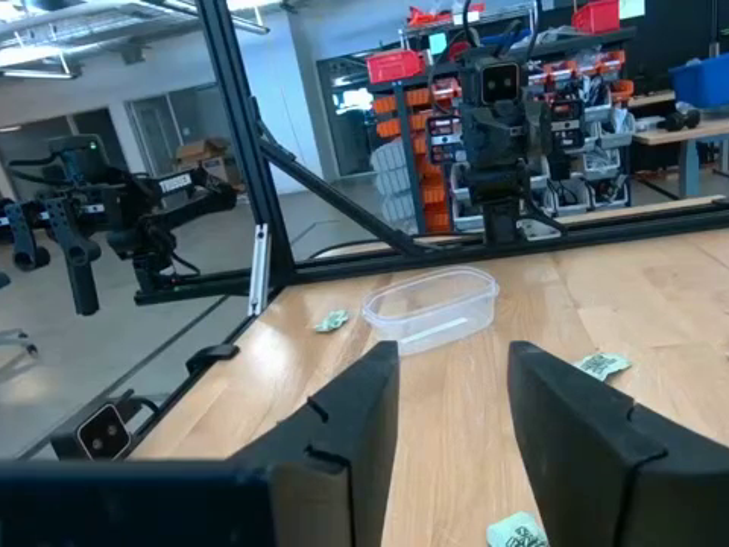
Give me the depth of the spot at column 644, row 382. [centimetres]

Approximately 37.6 cm

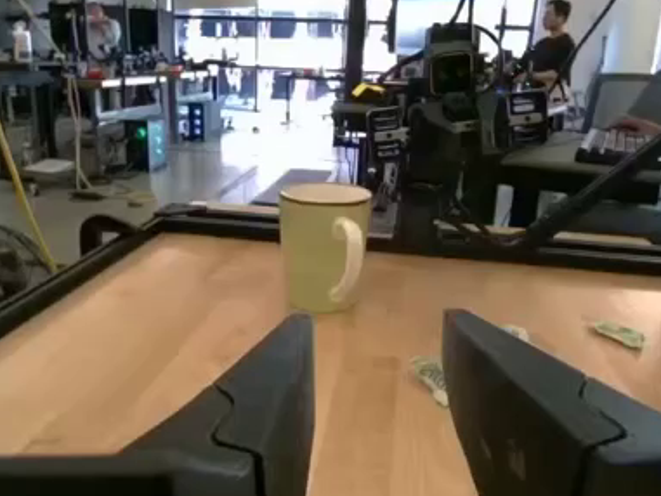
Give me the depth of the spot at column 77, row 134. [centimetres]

Approximately 426.7 cm

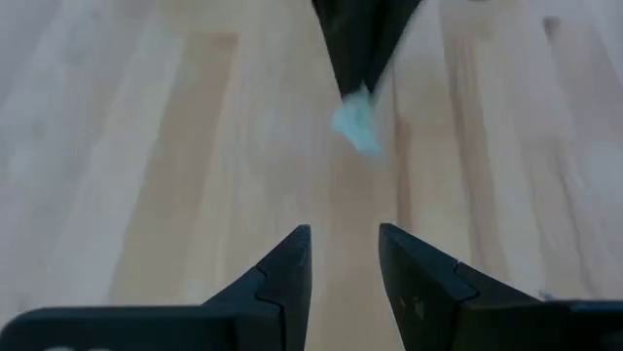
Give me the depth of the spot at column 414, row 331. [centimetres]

Approximately 7.8 cm

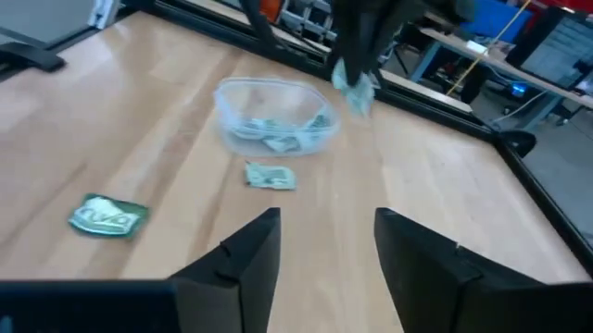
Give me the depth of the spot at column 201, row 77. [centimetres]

Approximately 41.6 cm

